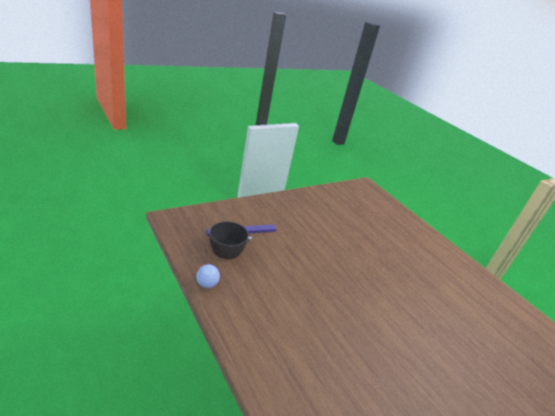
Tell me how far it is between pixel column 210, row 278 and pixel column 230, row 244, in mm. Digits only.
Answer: 193
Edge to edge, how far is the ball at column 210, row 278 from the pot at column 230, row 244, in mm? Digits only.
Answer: 68
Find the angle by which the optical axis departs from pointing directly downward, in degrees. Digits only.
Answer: 57
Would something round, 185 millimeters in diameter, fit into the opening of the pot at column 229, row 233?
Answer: No
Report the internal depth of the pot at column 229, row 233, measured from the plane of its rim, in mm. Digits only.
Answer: 56
